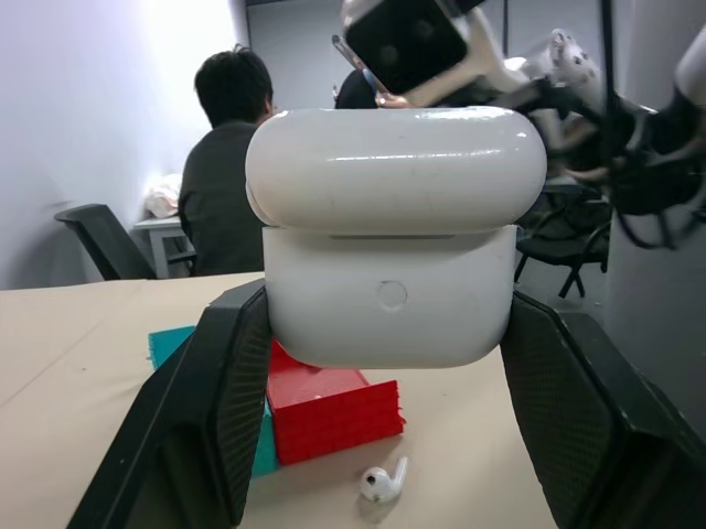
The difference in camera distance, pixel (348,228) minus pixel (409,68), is -115 mm.
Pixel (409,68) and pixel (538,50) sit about 101 mm from each other.
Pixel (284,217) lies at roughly 80 mm from the camera.
